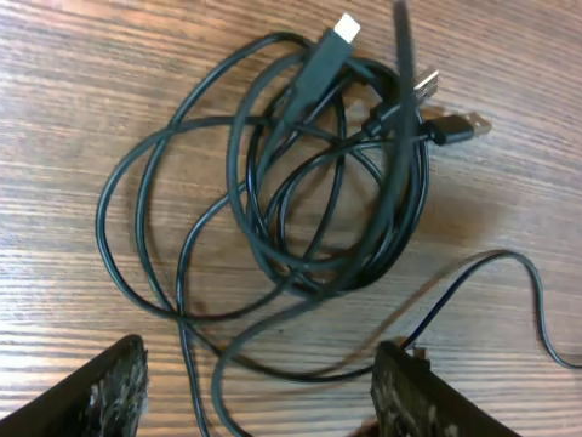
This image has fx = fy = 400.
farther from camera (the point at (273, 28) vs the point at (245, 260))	The point at (245, 260)
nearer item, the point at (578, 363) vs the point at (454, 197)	The point at (454, 197)
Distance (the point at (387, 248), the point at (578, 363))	20.9 cm
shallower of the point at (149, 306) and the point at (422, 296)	The point at (149, 306)
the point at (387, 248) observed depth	19.7 cm
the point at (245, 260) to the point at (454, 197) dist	11.4 cm
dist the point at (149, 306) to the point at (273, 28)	12.8 cm
